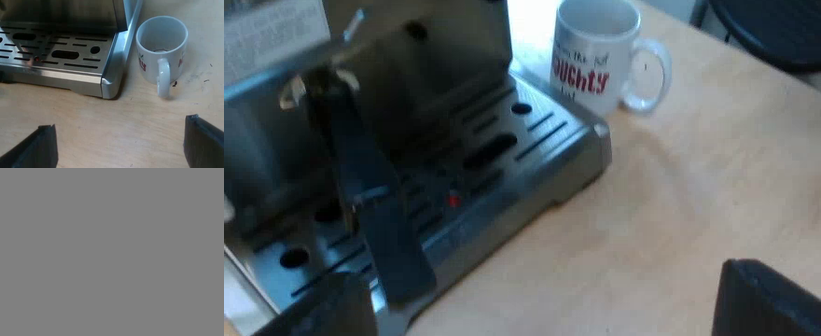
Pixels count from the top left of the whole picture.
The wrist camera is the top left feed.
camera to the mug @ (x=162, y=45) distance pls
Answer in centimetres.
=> 41.6 centimetres
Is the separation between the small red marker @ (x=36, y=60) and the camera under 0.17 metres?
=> no
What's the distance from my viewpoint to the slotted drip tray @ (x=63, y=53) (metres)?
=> 0.418 metres
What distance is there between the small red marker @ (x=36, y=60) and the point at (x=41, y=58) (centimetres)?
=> 1.0 centimetres
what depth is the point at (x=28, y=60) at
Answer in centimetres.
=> 41.7 centimetres
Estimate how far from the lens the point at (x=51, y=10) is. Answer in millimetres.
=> 420 millimetres
